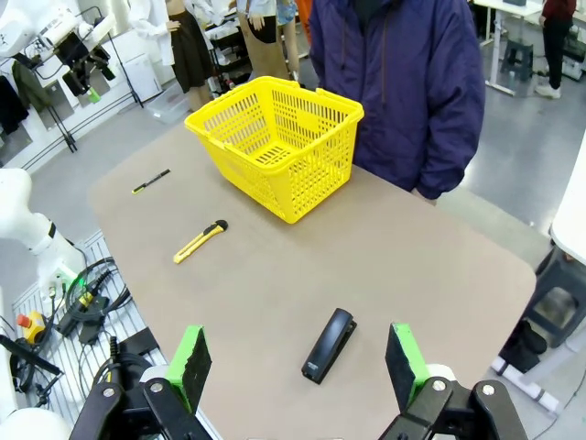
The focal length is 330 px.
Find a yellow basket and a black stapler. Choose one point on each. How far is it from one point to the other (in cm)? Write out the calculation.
Yellow basket: at (277, 137), depth ≈ 90.1 cm
Black stapler: at (336, 334), depth ≈ 47.5 cm
Gap across the image ≈ 42.2 cm
Depth gap = 90.1 − 47.5 = 42.6 cm
Total distance = √(gap across the image² + depth gap²) = √(42.2² + 42.6²) = 60.0 cm
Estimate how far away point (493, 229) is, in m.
1.613
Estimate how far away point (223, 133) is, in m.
0.805
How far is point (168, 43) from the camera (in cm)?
196.1
